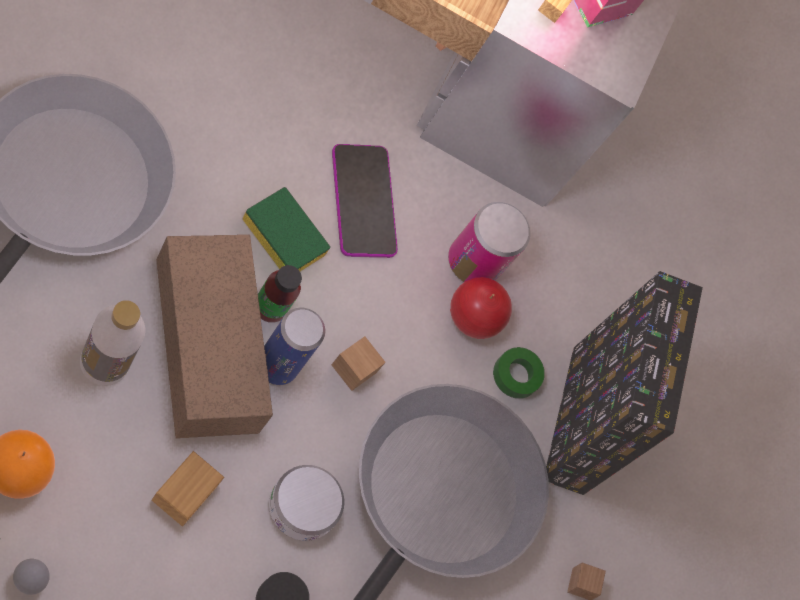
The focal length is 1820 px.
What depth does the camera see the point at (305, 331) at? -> 6.9ft
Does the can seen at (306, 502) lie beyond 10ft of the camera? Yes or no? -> no
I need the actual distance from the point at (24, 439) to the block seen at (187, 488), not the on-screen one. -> 0.6ft
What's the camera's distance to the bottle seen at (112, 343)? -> 6.6ft
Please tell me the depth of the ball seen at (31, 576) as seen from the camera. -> 6.5ft
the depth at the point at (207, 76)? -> 7.6ft
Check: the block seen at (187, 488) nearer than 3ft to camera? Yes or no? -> no
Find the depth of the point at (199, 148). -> 7.5ft
